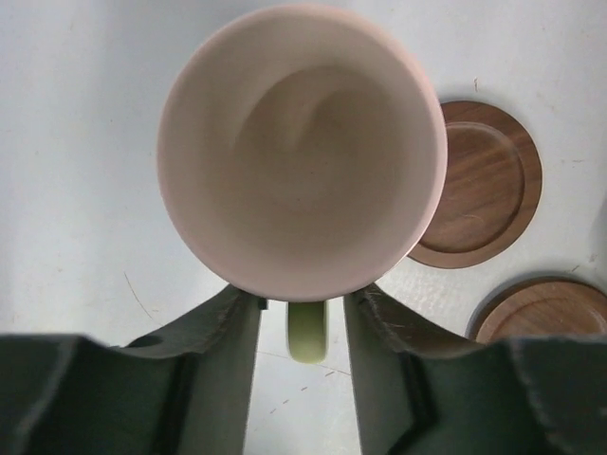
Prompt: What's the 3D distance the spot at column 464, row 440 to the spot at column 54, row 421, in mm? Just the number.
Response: 45

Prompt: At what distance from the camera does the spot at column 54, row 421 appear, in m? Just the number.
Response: 0.034

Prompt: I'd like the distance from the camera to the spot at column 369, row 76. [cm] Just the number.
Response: 11.1

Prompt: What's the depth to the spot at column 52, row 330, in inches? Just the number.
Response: 9.2

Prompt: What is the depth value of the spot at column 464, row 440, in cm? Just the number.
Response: 4.5

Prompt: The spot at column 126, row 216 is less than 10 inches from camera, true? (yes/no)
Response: Yes.

